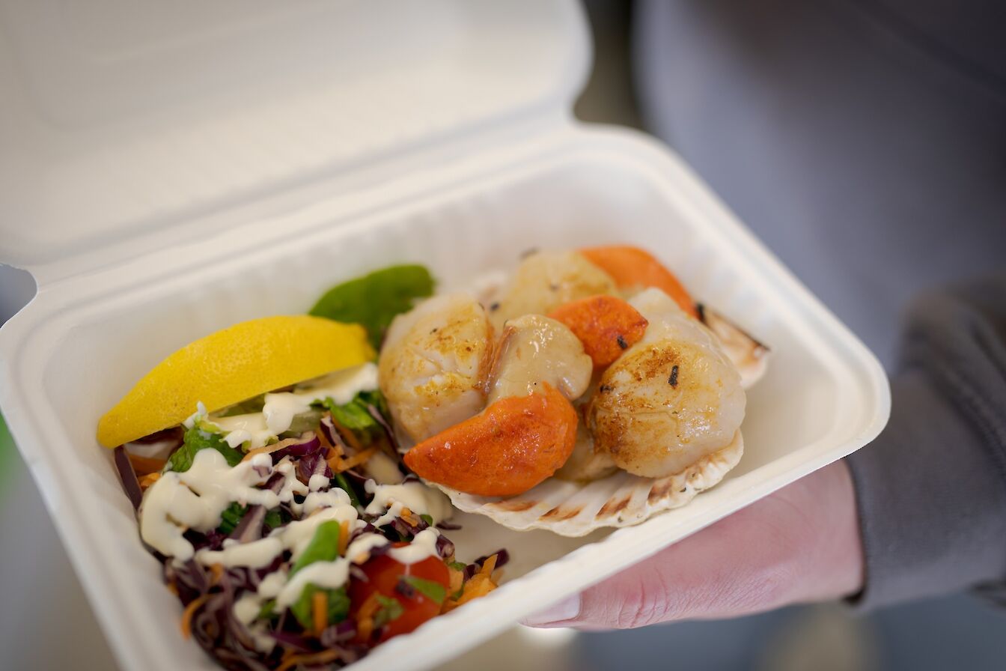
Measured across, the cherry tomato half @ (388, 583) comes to 2.5 cm.
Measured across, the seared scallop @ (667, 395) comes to 4.1 cm.
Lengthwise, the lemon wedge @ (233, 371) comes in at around 7.9 cm.
